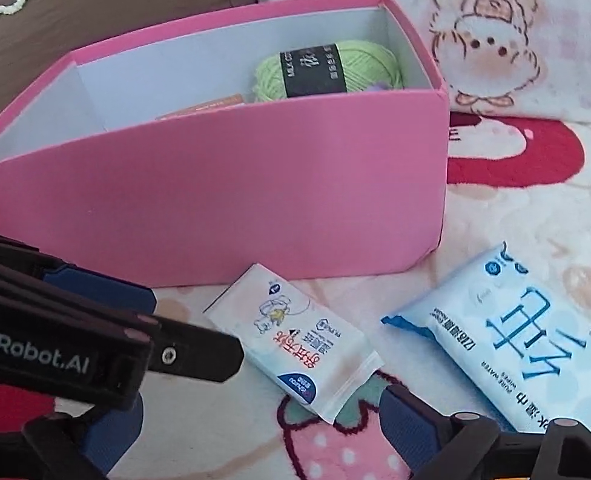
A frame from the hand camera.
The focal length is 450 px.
[request] Is it the spot at <71, 109> or the spot at <211, 216> that's closer to the camera?
[reply] the spot at <211, 216>
[request] Distance from the spot at <386, 270> to the spot at <340, 220>? Report lengths in cm. Round it.
[reply] 5 cm
[request] The spot at <302, 54> is how far from the camera? Report lengths in cm. Round it.
[reply] 32 cm
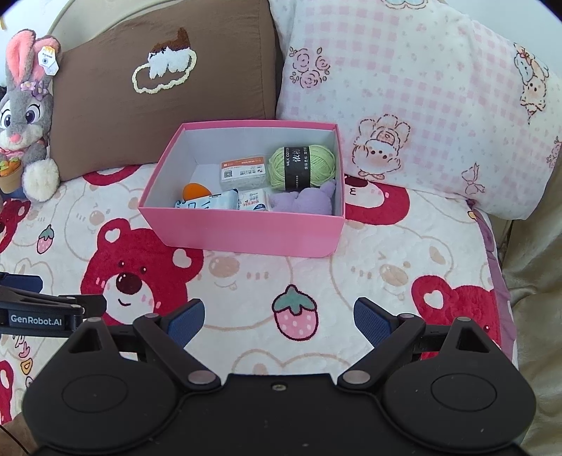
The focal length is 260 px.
[request] Is it the spot at <240, 393> or the spot at <414, 229> that's closer to the camera?
[reply] the spot at <240, 393>
[request] Distance from the spot at <290, 35> to the spot at <70, 139>? Report lengths in cm. Round it.
[reply] 55 cm
[request] The spot at <232, 79> is how far from the camera? Report lengths in cm. Round it.
[reply] 38 cm
